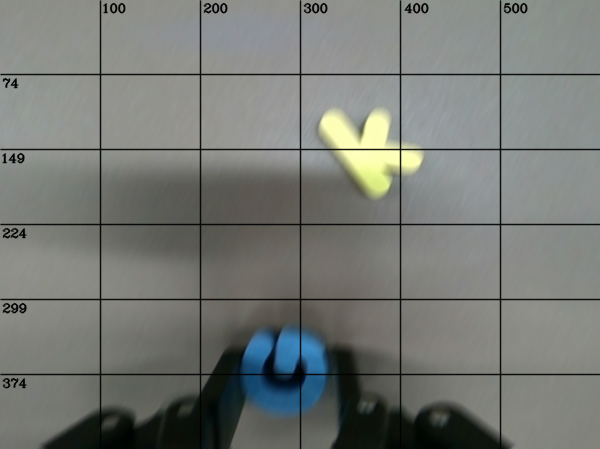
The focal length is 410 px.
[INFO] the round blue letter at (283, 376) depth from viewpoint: 15 cm
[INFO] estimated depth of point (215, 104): 14 cm
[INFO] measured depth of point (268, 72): 14 cm
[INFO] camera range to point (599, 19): 14 cm
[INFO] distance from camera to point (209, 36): 14 cm
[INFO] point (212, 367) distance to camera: 15 cm
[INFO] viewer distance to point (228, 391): 14 cm
